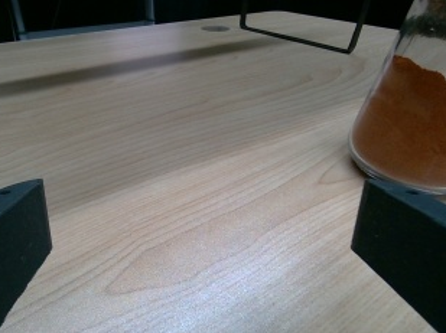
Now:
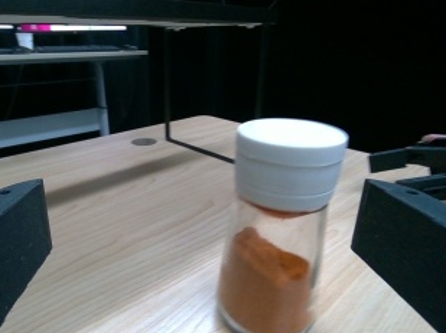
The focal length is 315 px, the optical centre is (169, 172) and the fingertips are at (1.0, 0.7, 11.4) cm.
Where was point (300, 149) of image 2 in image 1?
out of view
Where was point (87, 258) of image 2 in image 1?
[177, 112]
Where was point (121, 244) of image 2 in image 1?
[214, 104]
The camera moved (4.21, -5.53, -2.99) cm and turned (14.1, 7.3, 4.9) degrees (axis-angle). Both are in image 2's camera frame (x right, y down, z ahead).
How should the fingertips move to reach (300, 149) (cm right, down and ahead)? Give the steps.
Match in image 1: out of view, so can't triangulate
Depth ≈ 16.9 cm
Right of the camera = (x - centre x) · depth / focal length = (300 - 169) · 16.9 / 315 = 7.0 cm
Down from the camera = (y - centre y) · depth / focal length = (149 - 172) · 16.9 / 315 = -1.2 cm
Offset = (right, down, depth) - fingertips = (7.0, -1.2, 16.9) - (1.0, 0.7, 11.4) = (6.0, -1.9, 5.5) cm
Between the fingers? no
